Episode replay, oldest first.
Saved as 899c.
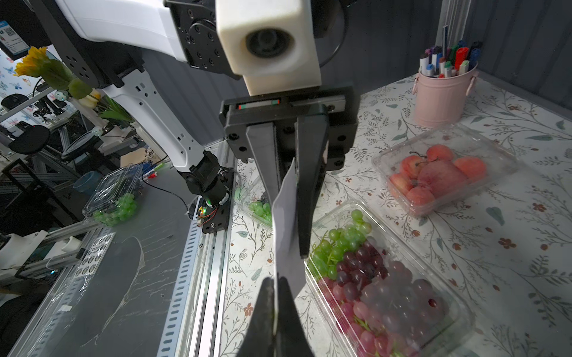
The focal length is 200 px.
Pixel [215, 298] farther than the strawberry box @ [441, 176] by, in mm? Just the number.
75
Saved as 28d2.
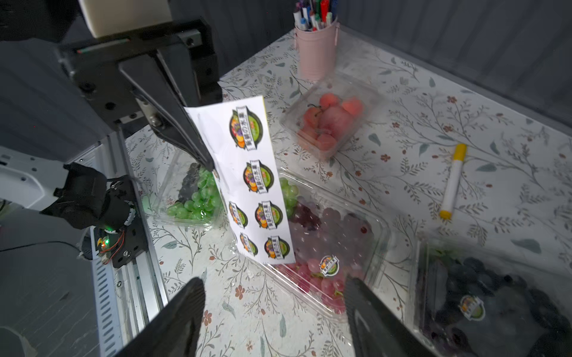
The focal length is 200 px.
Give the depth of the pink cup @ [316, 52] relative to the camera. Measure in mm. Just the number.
469
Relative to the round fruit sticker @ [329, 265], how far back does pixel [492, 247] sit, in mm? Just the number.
51
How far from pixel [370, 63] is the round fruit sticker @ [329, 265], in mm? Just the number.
498
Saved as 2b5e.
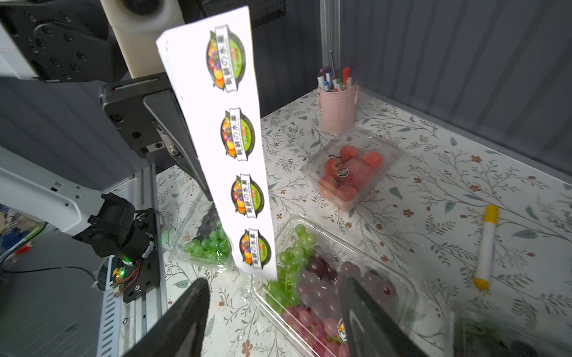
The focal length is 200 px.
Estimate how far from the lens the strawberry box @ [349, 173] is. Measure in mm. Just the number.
395
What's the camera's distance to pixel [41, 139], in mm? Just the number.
512
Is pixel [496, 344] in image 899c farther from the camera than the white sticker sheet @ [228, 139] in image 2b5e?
Yes
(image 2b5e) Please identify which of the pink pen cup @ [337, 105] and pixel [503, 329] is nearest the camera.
pixel [503, 329]
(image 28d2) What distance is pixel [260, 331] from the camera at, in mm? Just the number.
303
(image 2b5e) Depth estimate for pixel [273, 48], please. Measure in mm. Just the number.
659
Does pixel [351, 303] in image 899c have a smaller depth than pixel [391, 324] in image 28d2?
No
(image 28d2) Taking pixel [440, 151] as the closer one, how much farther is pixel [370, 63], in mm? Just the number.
146
